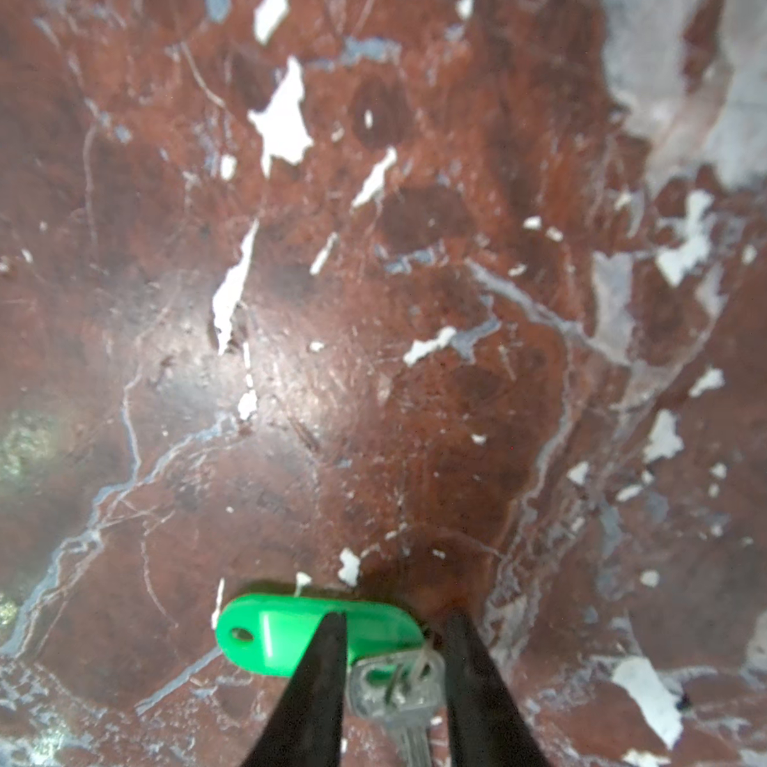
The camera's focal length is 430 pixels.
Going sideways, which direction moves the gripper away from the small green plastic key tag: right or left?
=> Right.
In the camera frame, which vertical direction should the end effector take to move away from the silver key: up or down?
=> Up.
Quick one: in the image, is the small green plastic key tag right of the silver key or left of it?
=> Left.
